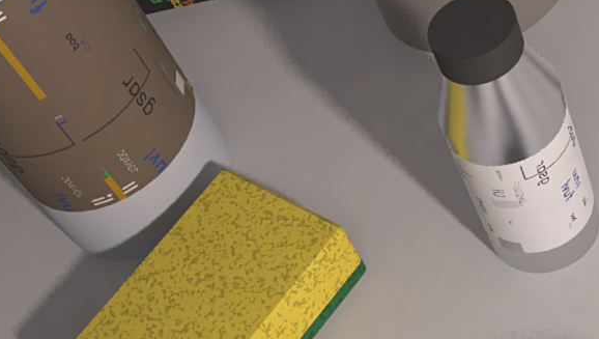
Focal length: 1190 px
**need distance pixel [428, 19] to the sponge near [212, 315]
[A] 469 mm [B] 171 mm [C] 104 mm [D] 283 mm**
[B]

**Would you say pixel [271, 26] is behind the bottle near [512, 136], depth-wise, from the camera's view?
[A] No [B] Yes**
[B]

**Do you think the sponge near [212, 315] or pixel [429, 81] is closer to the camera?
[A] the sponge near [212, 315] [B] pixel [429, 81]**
[A]

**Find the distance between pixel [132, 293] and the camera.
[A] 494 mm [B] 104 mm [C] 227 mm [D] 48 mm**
[A]

